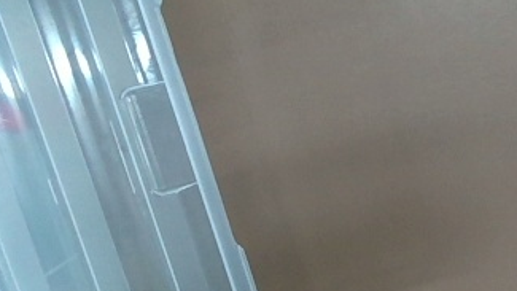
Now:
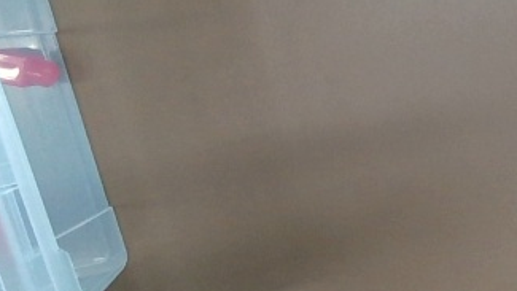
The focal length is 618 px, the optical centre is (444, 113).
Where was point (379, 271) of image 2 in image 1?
out of view
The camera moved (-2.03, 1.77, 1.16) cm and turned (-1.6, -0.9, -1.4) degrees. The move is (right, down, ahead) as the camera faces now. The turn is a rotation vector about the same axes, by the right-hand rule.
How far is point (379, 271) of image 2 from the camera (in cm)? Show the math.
Same point in image 1: out of view, so can't triangulate
Depth by eye ≈ 67.3 cm
